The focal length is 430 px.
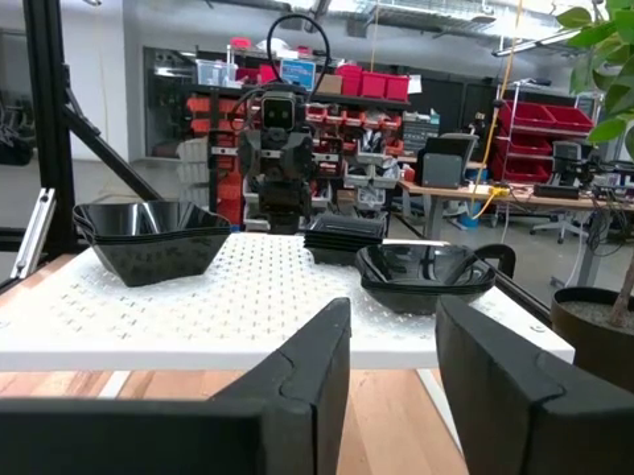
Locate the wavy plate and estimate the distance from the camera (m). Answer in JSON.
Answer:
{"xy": [151, 238], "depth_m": 0.272}

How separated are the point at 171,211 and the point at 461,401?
0.314m

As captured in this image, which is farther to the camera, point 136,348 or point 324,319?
point 136,348

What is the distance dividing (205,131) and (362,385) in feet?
7.469

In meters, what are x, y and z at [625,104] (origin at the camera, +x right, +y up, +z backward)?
(0.236, 0.102, -0.309)

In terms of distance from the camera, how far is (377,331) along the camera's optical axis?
0.238 meters

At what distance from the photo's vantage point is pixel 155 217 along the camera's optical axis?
350mm

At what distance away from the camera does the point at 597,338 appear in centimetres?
36.4

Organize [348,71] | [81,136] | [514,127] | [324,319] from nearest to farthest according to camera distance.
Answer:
1. [324,319]
2. [81,136]
3. [348,71]
4. [514,127]

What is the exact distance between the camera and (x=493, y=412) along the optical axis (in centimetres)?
7.1

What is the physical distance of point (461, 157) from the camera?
224.3 centimetres

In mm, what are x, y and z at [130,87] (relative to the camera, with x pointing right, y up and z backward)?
(-1875, 1513, -4451)

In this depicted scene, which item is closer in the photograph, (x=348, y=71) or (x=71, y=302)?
(x=71, y=302)

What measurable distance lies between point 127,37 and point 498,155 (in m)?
3.723

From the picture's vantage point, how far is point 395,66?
4096mm

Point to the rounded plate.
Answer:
(425, 276)

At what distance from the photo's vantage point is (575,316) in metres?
0.379

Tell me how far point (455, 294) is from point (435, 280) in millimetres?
27

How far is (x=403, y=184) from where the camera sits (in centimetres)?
221.4
